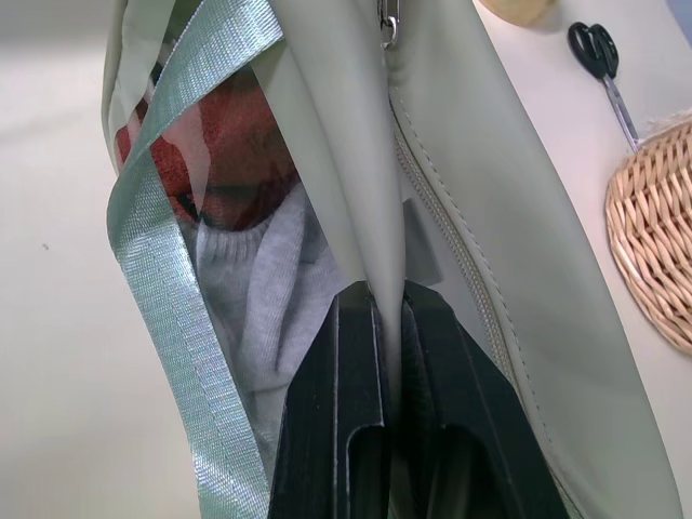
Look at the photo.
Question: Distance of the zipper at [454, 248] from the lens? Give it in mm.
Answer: 102 mm

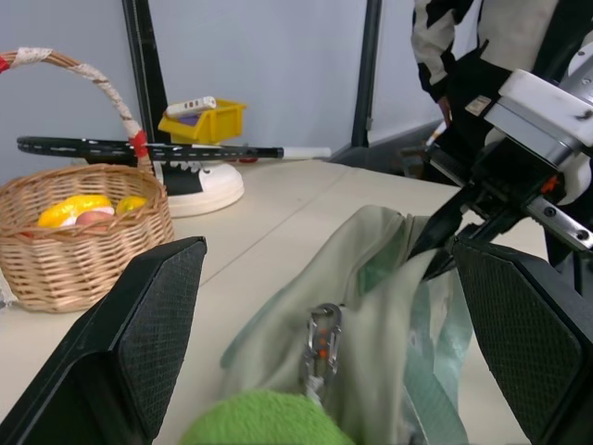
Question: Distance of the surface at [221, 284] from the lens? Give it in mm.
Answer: 440 mm

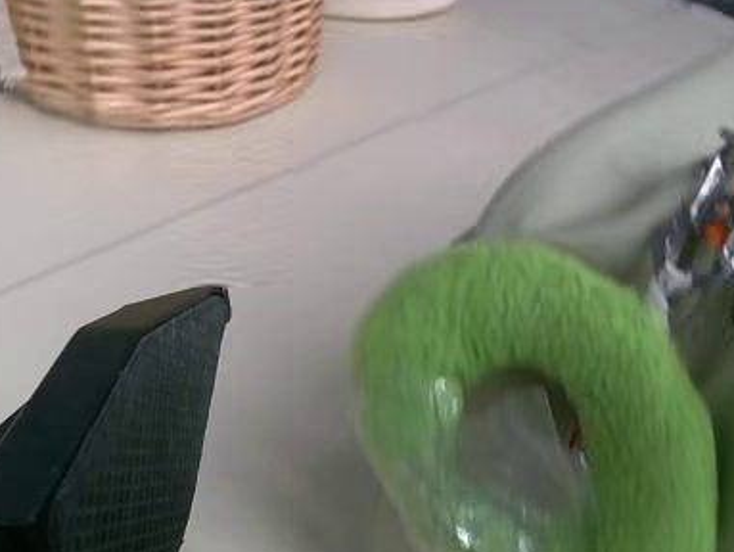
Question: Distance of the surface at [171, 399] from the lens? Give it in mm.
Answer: 82 mm

